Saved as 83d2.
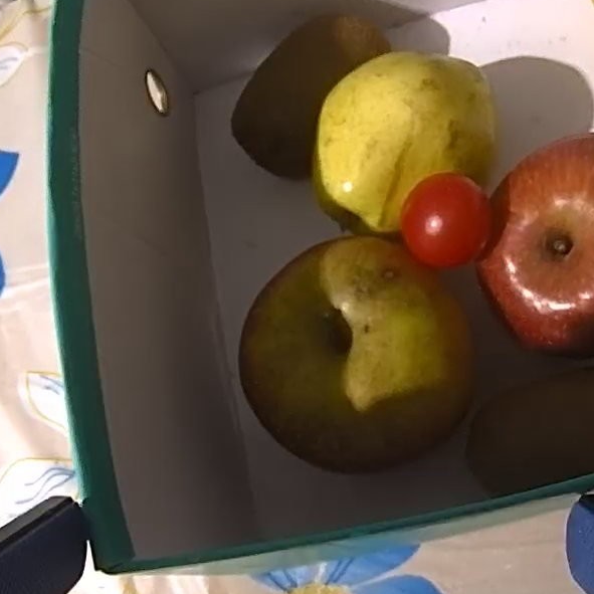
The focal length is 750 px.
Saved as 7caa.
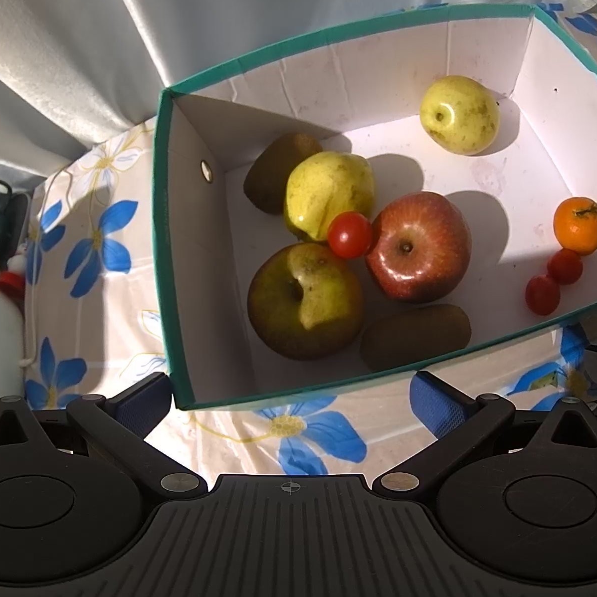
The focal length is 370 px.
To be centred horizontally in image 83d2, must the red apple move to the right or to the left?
left

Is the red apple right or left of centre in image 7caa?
right

